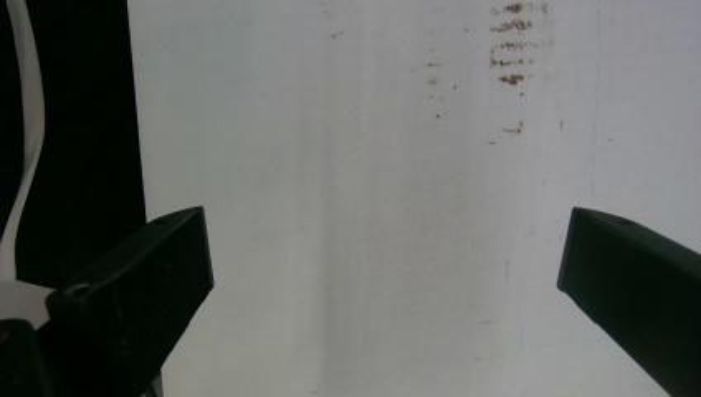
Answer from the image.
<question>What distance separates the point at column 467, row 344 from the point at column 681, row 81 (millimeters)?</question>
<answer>The distance of the point at column 467, row 344 from the point at column 681, row 81 is about 239 mm.</answer>
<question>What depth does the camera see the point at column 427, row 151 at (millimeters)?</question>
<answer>From where the picture was taken, the point at column 427, row 151 is about 237 mm away.</answer>
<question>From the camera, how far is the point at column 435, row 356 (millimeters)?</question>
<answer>The distance between the lens and the point at column 435, row 356 is 253 mm.</answer>
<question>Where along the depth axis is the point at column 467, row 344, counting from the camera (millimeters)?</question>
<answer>In this image, the depth of the point at column 467, row 344 is roughly 255 mm.</answer>
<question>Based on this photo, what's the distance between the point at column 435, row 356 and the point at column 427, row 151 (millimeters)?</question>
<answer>In the real scene, the point at column 435, row 356 and the point at column 427, row 151 are separated by 144 mm, point to point.</answer>
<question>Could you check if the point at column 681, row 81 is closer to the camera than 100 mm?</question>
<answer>No</answer>
